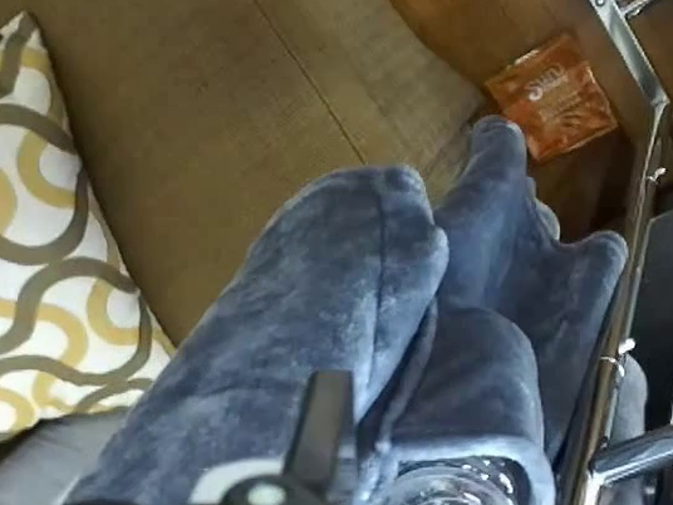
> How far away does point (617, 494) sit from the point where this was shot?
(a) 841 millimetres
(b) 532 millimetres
b
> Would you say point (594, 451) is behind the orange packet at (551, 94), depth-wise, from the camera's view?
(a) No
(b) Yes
a
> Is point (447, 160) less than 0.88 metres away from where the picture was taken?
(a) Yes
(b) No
b
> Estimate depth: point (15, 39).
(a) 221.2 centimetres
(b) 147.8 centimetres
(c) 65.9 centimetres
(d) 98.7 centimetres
d
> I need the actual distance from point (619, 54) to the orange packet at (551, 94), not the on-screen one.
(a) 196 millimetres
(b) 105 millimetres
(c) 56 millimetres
b
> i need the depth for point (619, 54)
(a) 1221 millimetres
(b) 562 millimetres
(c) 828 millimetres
a
